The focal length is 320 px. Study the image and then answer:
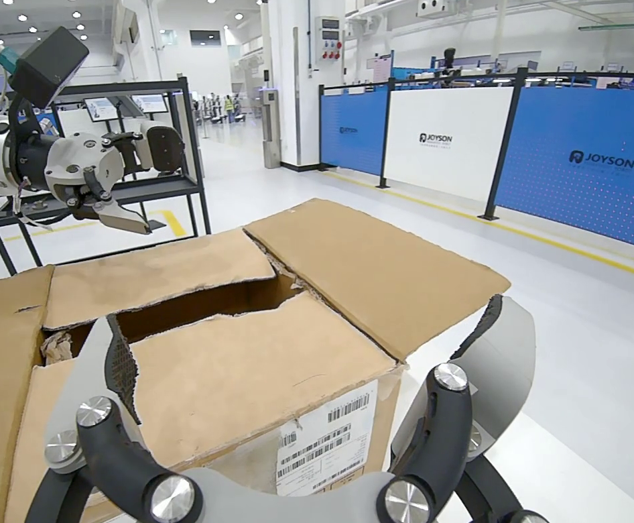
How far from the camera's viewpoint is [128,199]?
1.277m

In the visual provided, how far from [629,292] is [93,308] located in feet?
8.022

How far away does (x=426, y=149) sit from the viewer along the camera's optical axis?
328.1 centimetres

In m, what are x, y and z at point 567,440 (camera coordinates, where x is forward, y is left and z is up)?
(0.983, -0.791, -0.570)

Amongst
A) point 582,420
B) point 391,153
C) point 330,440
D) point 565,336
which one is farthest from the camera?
point 391,153

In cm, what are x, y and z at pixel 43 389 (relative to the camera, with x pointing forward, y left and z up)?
(20.4, 19.1, -8.9)

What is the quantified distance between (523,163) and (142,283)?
292.6 centimetres

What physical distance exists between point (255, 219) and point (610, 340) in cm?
246.3

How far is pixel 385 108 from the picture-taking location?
361.2 cm

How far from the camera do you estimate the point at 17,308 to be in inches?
10.87

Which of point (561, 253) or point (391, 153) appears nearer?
point (561, 253)

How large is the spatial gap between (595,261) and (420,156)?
1813 mm

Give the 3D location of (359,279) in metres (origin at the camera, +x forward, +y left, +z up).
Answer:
(0.297, -0.033, -0.020)

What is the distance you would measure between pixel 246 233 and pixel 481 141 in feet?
9.661

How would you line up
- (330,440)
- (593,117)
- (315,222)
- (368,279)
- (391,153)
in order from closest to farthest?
(330,440) → (368,279) → (315,222) → (593,117) → (391,153)

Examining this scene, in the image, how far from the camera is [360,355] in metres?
0.223

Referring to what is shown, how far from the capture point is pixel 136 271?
344 millimetres

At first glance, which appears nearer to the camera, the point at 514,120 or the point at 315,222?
the point at 315,222

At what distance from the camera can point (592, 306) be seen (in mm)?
1658

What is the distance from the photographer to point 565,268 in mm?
2020

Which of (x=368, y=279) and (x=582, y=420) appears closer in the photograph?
(x=368, y=279)

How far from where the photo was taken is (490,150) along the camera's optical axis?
2.756 meters

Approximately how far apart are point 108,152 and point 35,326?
0.182 meters
